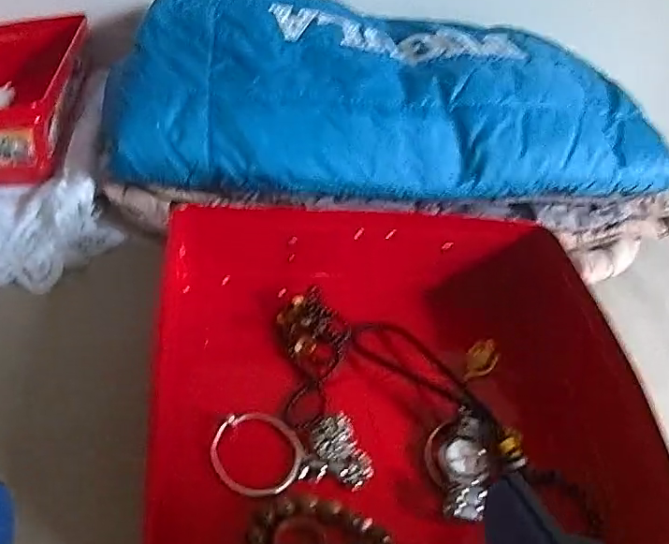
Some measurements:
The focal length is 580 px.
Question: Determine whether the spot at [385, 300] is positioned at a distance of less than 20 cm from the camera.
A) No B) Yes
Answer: A

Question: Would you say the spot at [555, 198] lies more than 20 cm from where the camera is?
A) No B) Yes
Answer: B

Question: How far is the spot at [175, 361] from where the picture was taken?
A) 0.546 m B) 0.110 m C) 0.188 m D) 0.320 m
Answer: D

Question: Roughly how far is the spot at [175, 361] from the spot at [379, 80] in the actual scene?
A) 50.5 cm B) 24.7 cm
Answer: B

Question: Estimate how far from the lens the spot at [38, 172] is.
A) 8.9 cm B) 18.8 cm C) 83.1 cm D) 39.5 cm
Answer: D

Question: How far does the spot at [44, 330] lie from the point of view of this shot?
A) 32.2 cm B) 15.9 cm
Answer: A

